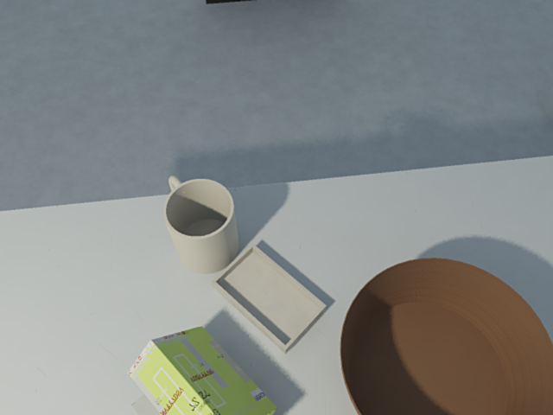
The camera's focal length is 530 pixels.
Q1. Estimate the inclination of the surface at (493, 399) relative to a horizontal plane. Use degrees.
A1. 0 deg

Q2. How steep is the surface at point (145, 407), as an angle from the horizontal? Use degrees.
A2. 0 deg

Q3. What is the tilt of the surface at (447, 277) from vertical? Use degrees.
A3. 12 deg

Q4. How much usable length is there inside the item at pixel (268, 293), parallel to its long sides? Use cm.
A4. 11 cm

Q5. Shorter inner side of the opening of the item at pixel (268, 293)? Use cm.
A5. 6 cm

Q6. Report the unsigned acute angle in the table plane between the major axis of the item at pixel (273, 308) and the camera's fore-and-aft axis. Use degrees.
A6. 47 deg

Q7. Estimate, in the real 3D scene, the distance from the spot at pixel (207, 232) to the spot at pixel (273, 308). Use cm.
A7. 13 cm

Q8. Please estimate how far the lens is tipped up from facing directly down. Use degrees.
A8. 31 deg

